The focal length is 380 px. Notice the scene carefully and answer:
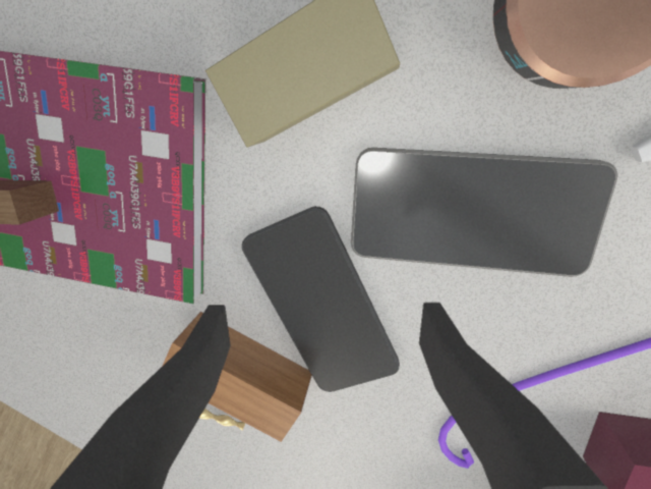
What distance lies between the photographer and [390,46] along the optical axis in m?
0.192

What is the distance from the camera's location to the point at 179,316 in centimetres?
31.6

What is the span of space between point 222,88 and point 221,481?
0.361 m

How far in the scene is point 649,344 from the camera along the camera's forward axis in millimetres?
255

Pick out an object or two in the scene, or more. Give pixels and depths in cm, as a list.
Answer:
- block (303,66): 20.2 cm
- book (107,173): 26.2 cm
- phone (321,300): 28.0 cm

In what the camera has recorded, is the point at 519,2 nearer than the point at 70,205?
Yes

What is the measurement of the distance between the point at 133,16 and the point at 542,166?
0.266 meters

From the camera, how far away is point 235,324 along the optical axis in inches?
12.19

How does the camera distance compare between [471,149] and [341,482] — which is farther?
[341,482]

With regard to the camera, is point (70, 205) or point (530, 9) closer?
point (530, 9)

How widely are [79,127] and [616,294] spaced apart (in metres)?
0.370

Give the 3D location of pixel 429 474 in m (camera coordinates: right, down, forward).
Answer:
(0.090, 0.198, 0.332)

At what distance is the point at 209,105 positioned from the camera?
0.252 metres

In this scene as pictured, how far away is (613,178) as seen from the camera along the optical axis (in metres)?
0.222

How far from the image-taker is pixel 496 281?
0.263m

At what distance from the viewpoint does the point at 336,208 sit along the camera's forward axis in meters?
0.263

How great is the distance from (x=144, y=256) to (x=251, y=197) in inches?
3.57

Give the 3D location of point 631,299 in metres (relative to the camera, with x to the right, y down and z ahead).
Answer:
(0.201, 0.036, 0.253)
